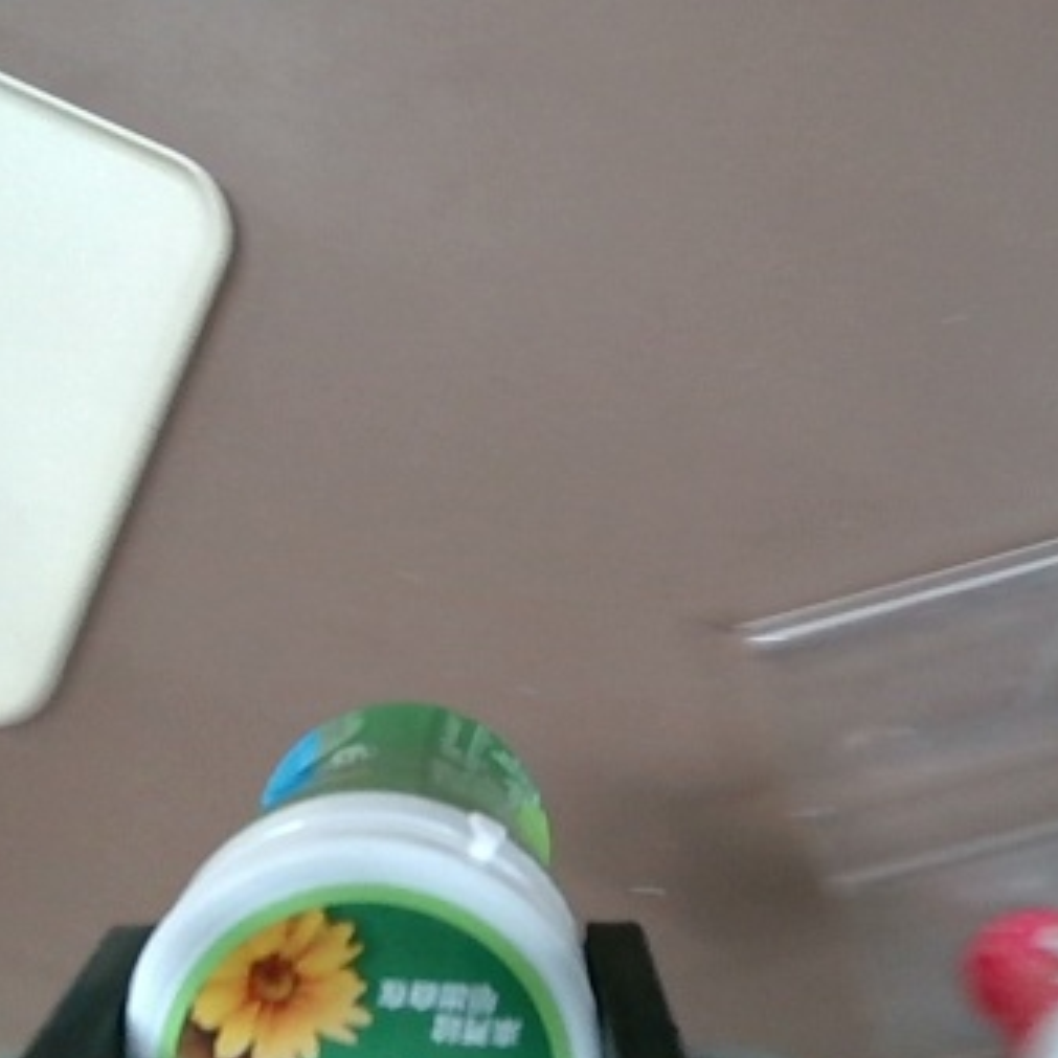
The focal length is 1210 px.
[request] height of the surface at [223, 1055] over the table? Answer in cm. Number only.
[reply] 40.1
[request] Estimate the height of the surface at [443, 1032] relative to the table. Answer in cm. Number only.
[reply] 39.9
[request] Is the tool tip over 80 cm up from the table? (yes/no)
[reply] no
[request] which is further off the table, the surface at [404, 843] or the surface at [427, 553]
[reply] surface at [404, 843]
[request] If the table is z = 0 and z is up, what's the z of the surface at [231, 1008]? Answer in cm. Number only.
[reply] 40.0
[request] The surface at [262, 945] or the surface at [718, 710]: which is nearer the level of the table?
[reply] surface at [718, 710]
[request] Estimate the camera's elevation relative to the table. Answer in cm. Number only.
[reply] 52.2
